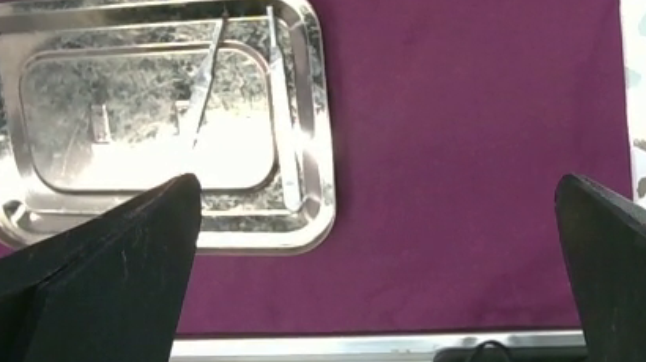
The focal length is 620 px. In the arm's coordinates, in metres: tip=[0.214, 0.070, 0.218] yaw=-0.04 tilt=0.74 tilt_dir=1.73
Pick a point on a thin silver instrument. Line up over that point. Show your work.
Thin silver instrument: at (278, 70)
Spot straight below the gripper: (448, 90)
Error right in the picture ≈ -0.100 m
Error up in the picture ≈ 0.011 m
Picture right, in the arm's axes = (cos(yaw), sin(yaw)) = (cos(-0.04), sin(-0.04)) = (0.999, -0.040)
Picture up, in the arm's axes = (-sin(yaw), cos(yaw)) = (0.040, 0.999)
Move = error right × picture right + error up × picture up = -0.100 × (0.999, -0.040) + 0.011 × (0.040, 0.999) = (-0.099, 0.015) m
New position = tip + move = (0.214, 0.070) + (-0.099, 0.015) = (0.115, 0.085) m
Length of the move = √((-0.099)² + 0.015²) = 0.100 m
Lined up already (within 0.02 m)? 0.100 ≥ 0.02, so no
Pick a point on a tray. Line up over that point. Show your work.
Tray: at (74, 85)
Spot straight below the gripper: (448, 90)
Error right in the picture ≈ -0.235 m
Error up in the picture ≈ 0.000 m
Picture right, in the arm's axes = (cos(yaw), sin(yaw)) = (cos(-0.04), sin(-0.04)) = (0.999, -0.040)
Picture up, in the arm's axes = (-sin(yaw), cos(yaw)) = (0.040, 0.999)
Move = error right × picture right + error up × picture up = -0.235 × (0.999, -0.040) + 0.000 × (0.040, 0.999) = (-0.235, 0.009) m
New position = tip + move = (0.214, 0.070) + (-0.235, 0.009) = (-0.021, 0.079) m
Length of the move = √((-0.235)² + 0.009²) = 0.235 m
Lined up already (within 0.02 m)? 0.235 ≥ 0.02, so no
